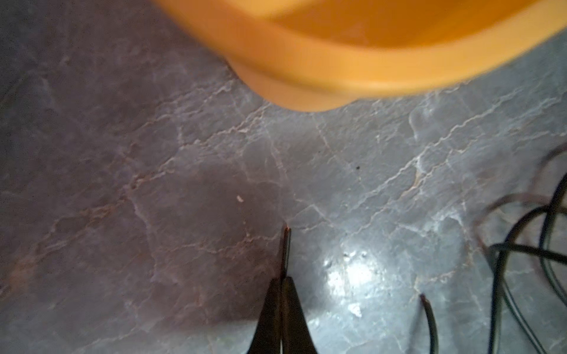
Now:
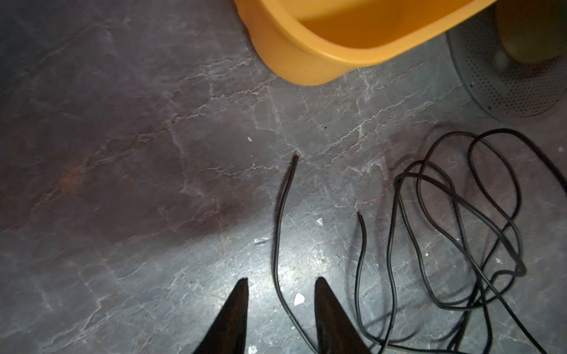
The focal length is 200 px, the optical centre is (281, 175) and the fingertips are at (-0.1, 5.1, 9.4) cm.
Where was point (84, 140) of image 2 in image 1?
[30, 223]
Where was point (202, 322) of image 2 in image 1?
out of view
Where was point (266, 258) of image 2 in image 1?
out of view
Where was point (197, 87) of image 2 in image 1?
[161, 135]
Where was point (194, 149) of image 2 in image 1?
[164, 220]
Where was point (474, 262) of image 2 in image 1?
out of view
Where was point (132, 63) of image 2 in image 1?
[77, 116]
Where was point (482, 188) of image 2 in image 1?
out of view
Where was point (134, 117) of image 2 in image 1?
[85, 187]
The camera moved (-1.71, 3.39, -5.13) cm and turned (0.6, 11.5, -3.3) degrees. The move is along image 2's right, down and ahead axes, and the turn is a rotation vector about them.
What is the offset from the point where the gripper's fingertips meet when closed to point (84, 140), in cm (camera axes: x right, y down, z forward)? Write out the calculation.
Match in image 1: (30, 223)
Lens distortion: small
Corrected for the turn = (30, 223) rotated by (-0.6, -11.5, 3.3) degrees = (-116, 222)
Shift in x = -116 − 84 = -200 px
Pixels from centre = -116 − 281 = -397 px
Depth = (focal length × move right − pixels from centre × move ahead) / shift = (200 × (-1.71) − (-397) × (-5.13)) / (-200) = (-342 − 2036.61) / (-200) = -2378.61 / (-200) = 11.9 cm
Right of the camera ≈ -11.8 cm
Down from the camera ≈ -1.9 cm
Offset = (right, down, depth) − fingertips = (-11.8, -1.9, 11.9) − (-0.1, 5.1, 9.4) = (-11.7, -7.0, 2.5) cm
Is that point where the fingertips would close? no
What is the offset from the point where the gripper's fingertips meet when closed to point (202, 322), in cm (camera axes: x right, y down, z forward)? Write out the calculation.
Match in image 1: out of view, so can't triangulate
Depth ≈ 14.1 cm
Right of the camera ≈ -5.6 cm
Down from the camera ≈ 9.7 cm
Offset = (right, down, depth) − fingertips = (-5.6, 9.7, 14.1) − (-0.1, 5.1, 9.4) = (-5.5, 4.6, 4.7) cm
Is that point where the fingertips would close? no
